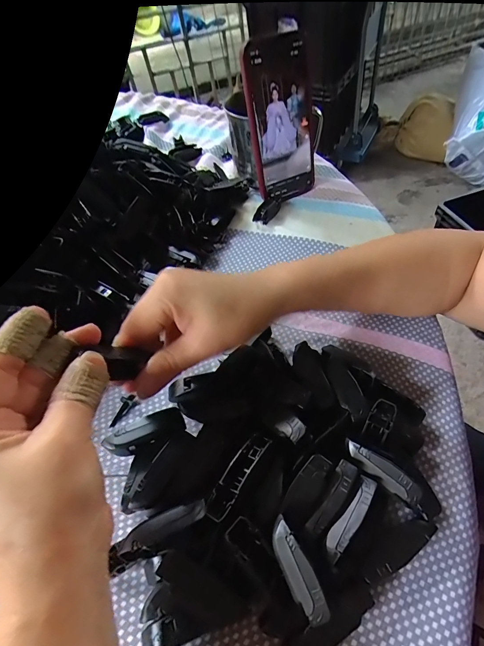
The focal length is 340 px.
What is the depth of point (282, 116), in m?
0.38
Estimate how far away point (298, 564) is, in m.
0.18
